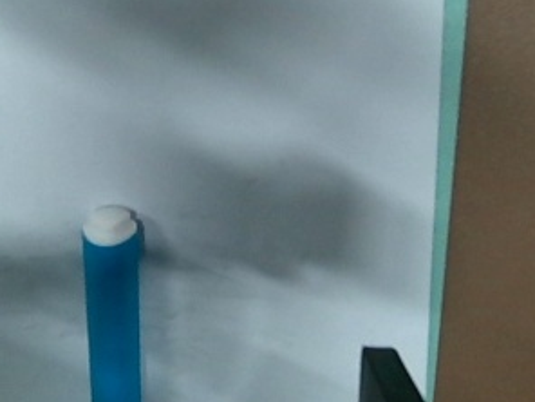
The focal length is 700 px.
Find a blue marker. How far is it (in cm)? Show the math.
Location: (112, 232)
Edge pixels: (91, 373), (140, 373)
Apparent size = 140 - 91 = 49 px
Physical size ≈ 1.4 cm
Depth = focal length · physical size / apparent size = 700 · 1.4 / 49 = 20.0 cm
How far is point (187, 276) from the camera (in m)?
0.212
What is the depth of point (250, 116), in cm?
19.6
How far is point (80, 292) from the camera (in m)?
0.215
